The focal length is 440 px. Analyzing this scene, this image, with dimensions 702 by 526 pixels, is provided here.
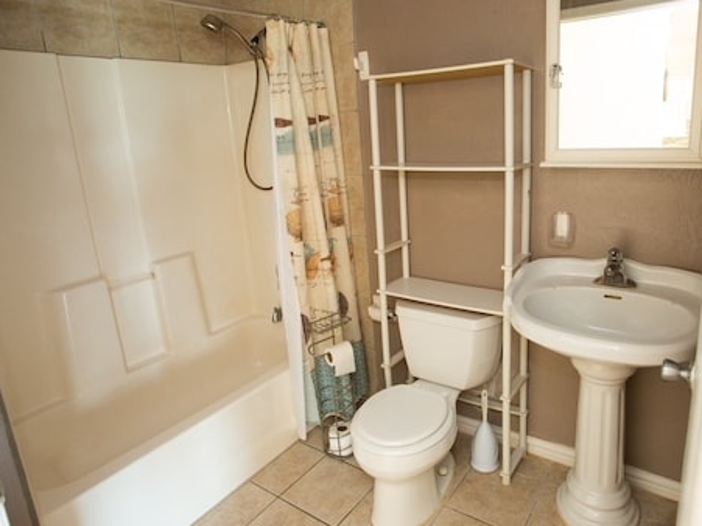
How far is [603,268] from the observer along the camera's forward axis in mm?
1564

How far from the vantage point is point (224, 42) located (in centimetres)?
254

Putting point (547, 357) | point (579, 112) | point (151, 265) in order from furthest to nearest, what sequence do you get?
1. point (151, 265)
2. point (547, 357)
3. point (579, 112)

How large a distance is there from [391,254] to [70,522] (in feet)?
4.86

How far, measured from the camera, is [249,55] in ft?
8.06

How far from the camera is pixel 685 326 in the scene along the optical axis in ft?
4.17

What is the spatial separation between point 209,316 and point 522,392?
1.75 m

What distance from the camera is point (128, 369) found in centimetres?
237

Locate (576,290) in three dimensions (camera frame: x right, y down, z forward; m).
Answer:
(0.83, 0.10, 1.55)

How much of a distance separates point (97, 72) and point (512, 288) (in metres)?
2.06

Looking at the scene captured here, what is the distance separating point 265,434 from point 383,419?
2.35 feet

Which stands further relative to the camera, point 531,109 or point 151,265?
point 151,265

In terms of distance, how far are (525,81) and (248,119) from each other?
1612mm

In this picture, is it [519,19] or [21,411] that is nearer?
[519,19]

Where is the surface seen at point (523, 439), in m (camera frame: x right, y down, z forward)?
(0.78, 0.79, 1.97)

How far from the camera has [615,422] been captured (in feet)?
5.00

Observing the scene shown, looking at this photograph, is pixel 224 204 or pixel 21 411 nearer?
pixel 21 411

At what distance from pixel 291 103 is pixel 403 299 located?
3.26ft

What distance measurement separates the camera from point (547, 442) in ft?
6.39

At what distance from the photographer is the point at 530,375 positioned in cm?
192

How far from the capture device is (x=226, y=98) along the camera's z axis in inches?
103

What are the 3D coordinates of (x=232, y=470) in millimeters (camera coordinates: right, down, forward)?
(-486, 875, 2016)

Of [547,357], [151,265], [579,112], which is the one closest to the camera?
[579,112]
